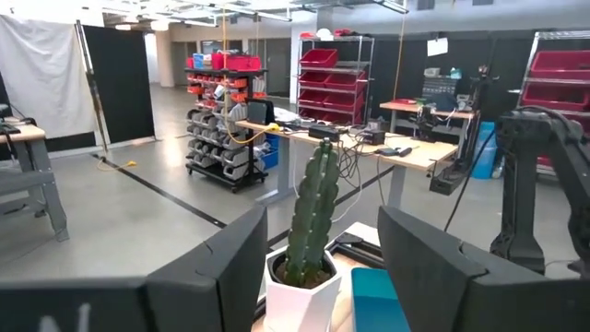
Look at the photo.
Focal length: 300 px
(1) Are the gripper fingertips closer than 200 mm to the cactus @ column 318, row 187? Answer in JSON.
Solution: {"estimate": false}
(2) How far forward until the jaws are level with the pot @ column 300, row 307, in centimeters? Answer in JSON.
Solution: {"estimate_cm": 28.1}
